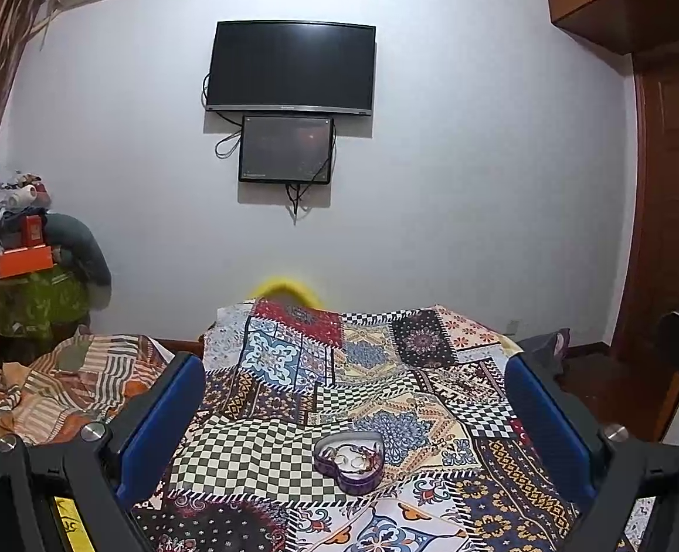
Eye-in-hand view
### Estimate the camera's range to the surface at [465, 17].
approximately 55.2 in

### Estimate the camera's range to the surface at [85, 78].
approximately 51.0 in

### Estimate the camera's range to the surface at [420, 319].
approximately 40.3 in

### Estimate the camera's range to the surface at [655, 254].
approximately 58.7 in

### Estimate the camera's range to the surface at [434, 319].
approximately 39.7 in

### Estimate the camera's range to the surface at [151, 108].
approximately 54.7 in

